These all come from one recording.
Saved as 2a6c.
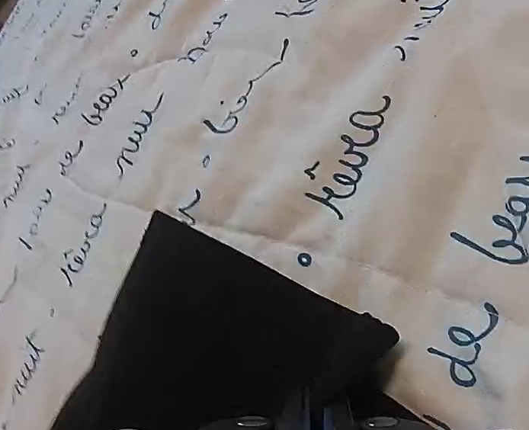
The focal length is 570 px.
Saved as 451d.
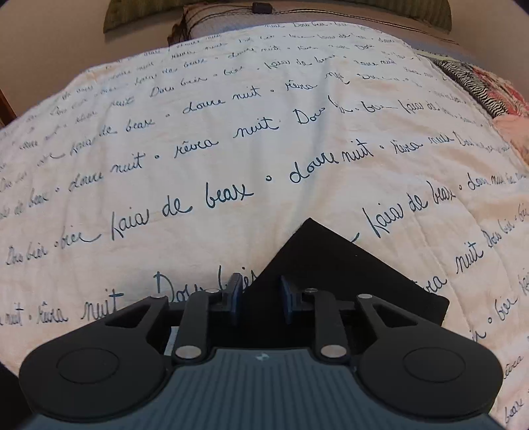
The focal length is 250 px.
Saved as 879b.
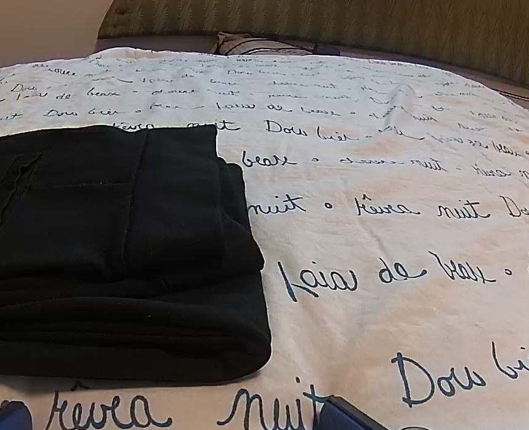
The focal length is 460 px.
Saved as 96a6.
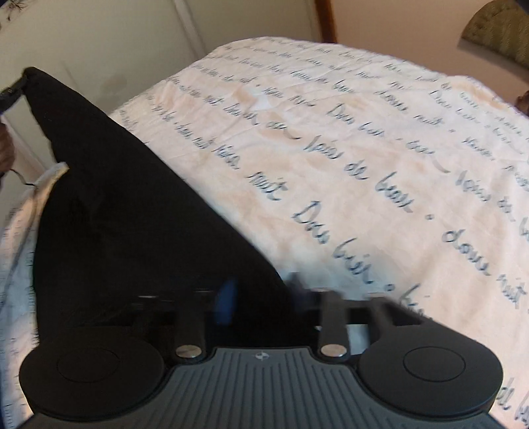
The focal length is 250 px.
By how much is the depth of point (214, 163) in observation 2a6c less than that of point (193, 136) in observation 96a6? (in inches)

2.2

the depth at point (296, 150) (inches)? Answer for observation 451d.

8.4

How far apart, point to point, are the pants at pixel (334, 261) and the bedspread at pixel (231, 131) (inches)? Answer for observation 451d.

6.3

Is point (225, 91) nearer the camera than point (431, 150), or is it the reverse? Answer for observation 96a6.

point (431, 150)

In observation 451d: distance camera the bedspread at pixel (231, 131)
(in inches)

9.0

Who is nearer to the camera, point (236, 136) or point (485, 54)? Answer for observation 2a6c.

point (485, 54)

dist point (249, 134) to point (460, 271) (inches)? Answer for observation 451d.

9.1

